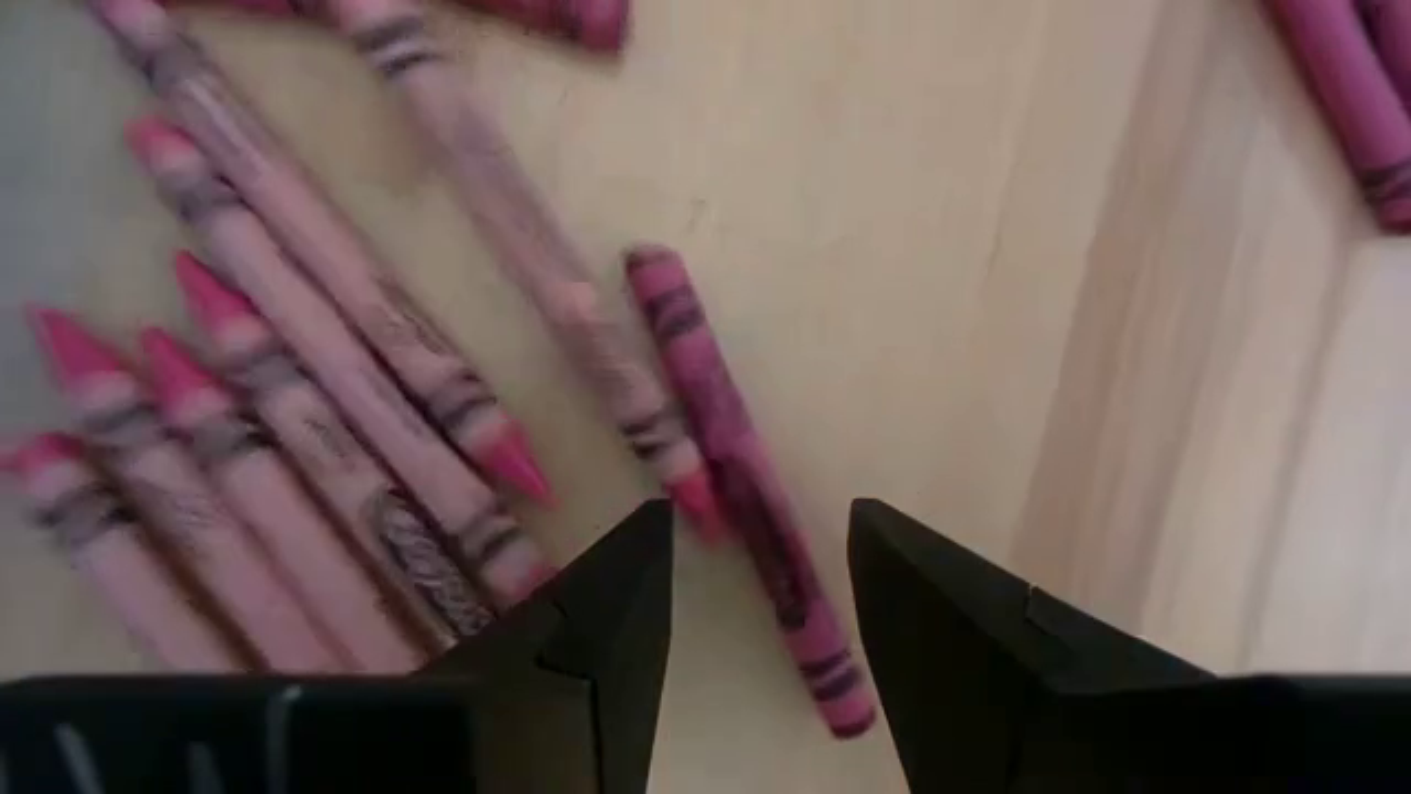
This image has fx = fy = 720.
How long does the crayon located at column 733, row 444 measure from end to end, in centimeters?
8.6
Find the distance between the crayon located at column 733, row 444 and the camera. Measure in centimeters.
11.3
